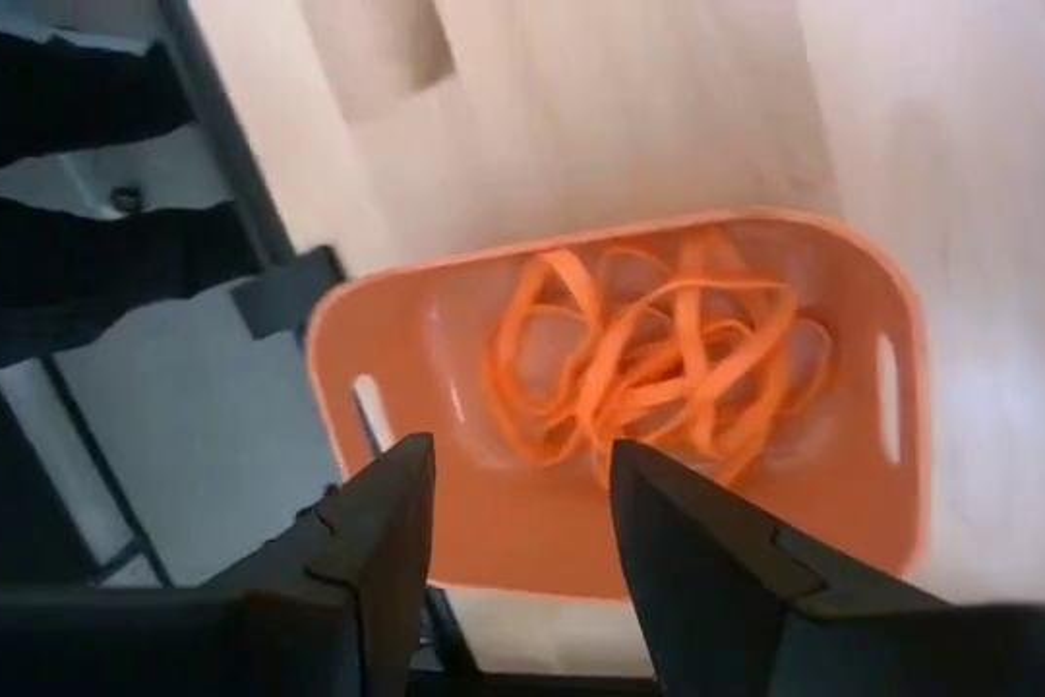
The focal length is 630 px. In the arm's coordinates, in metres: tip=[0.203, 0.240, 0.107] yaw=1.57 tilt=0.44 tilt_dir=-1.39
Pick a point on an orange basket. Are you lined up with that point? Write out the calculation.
Orange basket: pixel (622, 368)
Where the gripper would land: (636, 299)
Offset right in the image ≈ -0.003 m
Offset up in the image ≈ -0.025 m
Image right, in the arm's axes = (cos(yaw), sin(yaw)) = (cos(1.57), sin(1.57)) = (0.001, 1.000)
Image up, in the arm's axes = (-sin(yaw), cos(yaw)) = (-1.000, 0.001)
Move = offset right * image right + offset up * image up = -0.003 * (0.001, 1.000) + (-0.025) * (-1.000, 0.001) = (0.025, -0.003) m
Goal = tip + move = (0.203, 0.240) + (0.025, -0.003) = (0.228, 0.237) m
Distance to move = sqrt(0.025^2 + (-0.003)^2) = 0.025 m
Lined up (within 0.02 m)? 0.025 >= 0.02, so no
